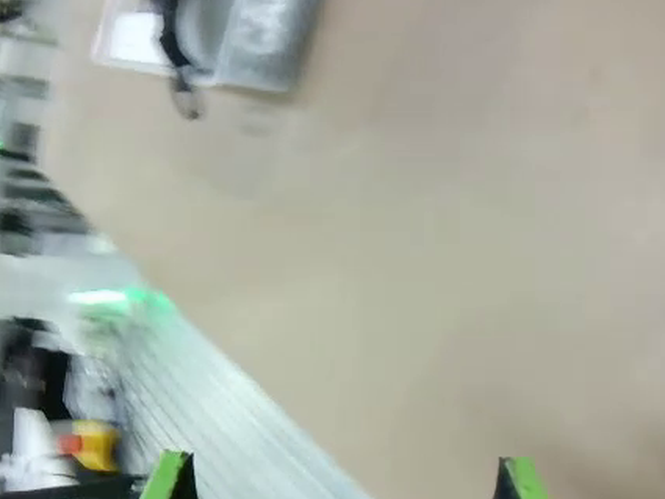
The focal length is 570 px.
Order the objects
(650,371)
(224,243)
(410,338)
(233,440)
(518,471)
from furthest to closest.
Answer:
1. (233,440)
2. (224,243)
3. (410,338)
4. (650,371)
5. (518,471)

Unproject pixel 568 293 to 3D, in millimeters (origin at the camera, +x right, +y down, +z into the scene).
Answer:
(119, 20, 270)

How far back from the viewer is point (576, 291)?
0.265m

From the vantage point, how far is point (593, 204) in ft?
0.839

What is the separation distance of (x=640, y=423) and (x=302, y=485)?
39.3 cm

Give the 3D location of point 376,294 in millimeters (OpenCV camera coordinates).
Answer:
(29, 29, 368)

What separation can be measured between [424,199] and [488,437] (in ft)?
0.472

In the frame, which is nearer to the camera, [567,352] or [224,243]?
[567,352]

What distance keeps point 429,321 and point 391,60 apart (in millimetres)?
166

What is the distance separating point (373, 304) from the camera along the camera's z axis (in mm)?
370

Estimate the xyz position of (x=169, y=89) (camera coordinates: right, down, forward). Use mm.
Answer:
(-167, -169, 565)

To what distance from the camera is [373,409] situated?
0.360m

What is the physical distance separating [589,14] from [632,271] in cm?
12.7

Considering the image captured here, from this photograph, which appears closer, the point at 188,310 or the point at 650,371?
the point at 650,371

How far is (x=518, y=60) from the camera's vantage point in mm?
284

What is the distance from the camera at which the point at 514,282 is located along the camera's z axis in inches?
11.67

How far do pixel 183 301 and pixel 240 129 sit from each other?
0.168 meters

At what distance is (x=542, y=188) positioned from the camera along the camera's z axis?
0.279m

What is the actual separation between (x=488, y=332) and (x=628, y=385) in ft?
0.284

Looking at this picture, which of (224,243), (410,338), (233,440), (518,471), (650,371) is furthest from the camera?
(233,440)

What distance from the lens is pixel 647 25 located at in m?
0.226

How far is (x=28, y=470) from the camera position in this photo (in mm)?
888

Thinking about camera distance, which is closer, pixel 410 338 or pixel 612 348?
pixel 612 348
